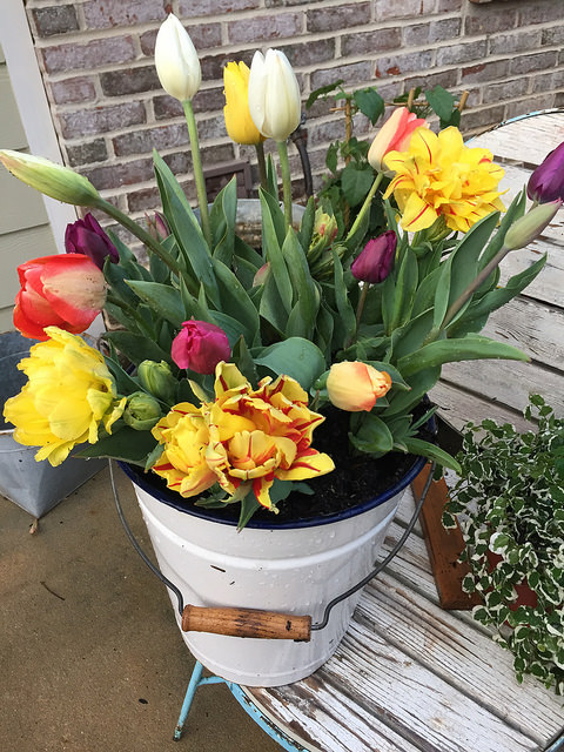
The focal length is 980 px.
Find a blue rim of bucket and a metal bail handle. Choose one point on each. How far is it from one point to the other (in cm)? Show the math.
Blue rim of bucket: pixel (261, 523), depth ≈ 93.7 cm
Metal bail handle: pixel (256, 616), depth ≈ 103.7 cm
Difference across the image ≈ 11.3 cm
Depth difference = 103.7 − 93.7 = 10.0 cm
Straight-line distance = √(difference across the image² + depth difference²) = √(11.3² + 10.0²) = 15.1 cm
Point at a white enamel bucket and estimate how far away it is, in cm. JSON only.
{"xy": [267, 577], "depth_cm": 101.4}
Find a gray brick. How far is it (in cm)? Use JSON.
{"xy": [88, 54], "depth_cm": 188.2}
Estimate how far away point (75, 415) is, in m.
0.840
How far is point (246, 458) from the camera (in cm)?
82.4
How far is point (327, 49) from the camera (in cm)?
222.9
